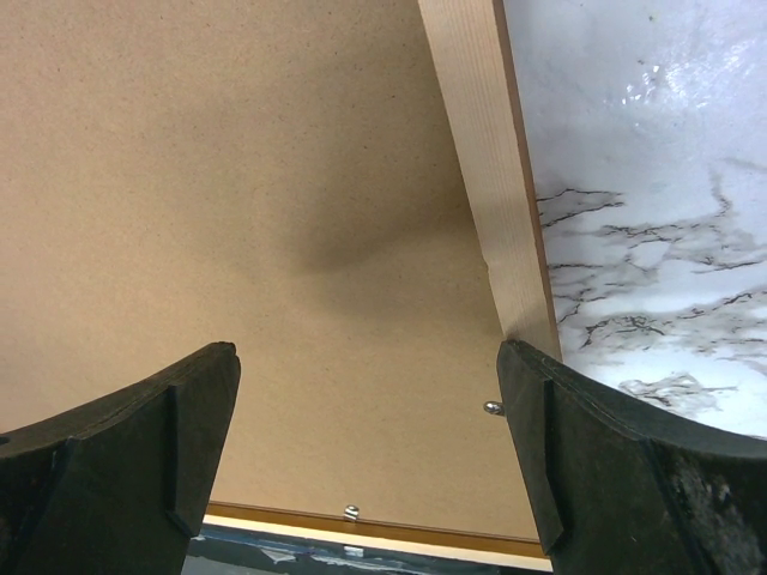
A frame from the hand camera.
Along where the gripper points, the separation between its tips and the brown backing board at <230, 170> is 0.054 m.
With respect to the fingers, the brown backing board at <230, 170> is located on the left.
